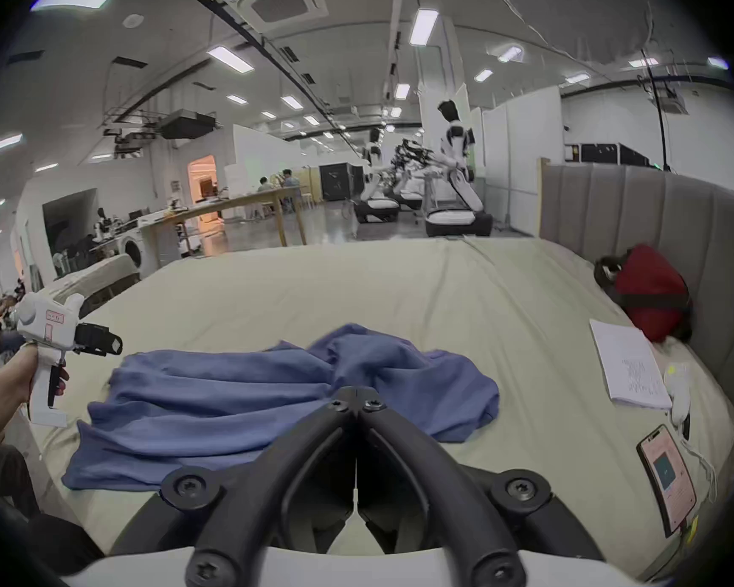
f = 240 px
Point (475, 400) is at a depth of 0.25 m.
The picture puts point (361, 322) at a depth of 0.46 m.
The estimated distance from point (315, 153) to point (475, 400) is 9.04 m.
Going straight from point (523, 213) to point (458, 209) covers 1.01 m.
